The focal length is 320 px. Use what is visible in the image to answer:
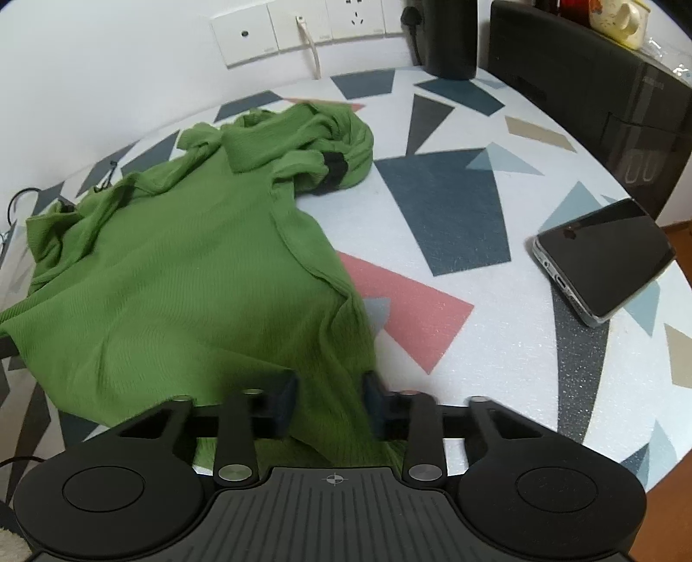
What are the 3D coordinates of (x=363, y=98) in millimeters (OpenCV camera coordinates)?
(42, -263, 359)

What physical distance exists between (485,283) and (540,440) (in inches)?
5.94

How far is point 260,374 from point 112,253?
0.644ft

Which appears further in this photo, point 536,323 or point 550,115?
point 550,115

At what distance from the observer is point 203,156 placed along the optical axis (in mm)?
316

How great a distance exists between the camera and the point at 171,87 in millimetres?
395

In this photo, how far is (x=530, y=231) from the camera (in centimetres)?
21.2

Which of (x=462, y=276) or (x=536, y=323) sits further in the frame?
(x=462, y=276)

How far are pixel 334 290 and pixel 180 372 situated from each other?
0.321 feet

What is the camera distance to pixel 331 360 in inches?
6.05

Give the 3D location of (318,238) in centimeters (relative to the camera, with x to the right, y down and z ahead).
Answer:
(-0.8, -4.1, 20.7)

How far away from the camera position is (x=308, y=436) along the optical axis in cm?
13.8

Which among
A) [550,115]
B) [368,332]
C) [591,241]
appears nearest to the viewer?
[368,332]

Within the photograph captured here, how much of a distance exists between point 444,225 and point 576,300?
0.365 ft

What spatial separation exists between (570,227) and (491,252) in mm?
74

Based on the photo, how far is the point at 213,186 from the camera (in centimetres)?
28.5

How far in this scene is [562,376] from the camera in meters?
0.15

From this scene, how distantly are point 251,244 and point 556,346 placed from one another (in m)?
0.21

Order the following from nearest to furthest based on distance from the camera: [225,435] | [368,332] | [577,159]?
1. [225,435]
2. [368,332]
3. [577,159]

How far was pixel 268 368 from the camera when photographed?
0.16 m

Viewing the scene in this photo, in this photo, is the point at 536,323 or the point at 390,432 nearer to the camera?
the point at 390,432

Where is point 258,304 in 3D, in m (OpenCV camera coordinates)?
(-0.042, 0.001, 0.186)

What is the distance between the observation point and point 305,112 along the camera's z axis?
0.865 feet
